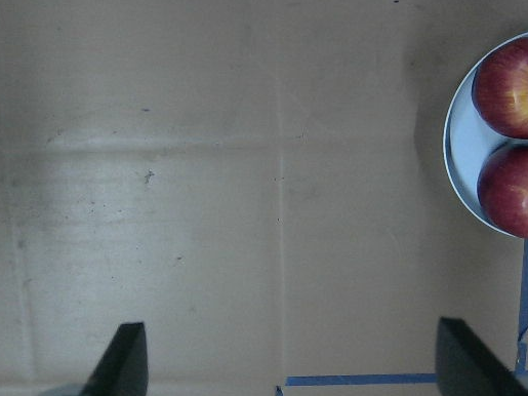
(1) Would tapping the plate at pixel <471, 140> from the left move it closer to the middle of the image?
A. yes
B. no
Solution: B. no
(2) Without any mirroring error, which side of the gripper does the apple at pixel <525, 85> show up on in the camera image, right or left?
A. right
B. left
Solution: A. right
